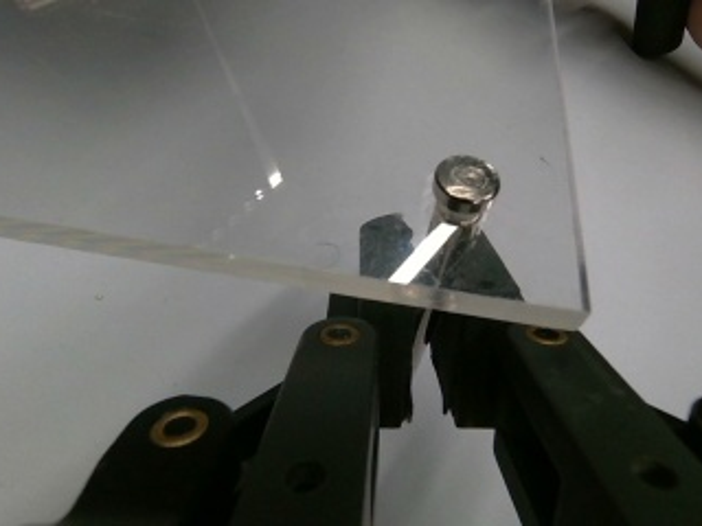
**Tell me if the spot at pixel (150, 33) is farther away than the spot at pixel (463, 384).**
Yep.

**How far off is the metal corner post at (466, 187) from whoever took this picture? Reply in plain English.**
It's 8.4 cm away.

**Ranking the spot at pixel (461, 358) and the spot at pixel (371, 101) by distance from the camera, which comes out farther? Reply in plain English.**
It's the spot at pixel (371, 101).

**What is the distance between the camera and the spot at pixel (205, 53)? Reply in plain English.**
16.4 cm, roughly.

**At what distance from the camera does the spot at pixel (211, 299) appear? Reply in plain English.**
12.0 cm from the camera.

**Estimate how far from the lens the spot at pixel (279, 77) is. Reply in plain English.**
It's roughly 16.8 cm from the lens.

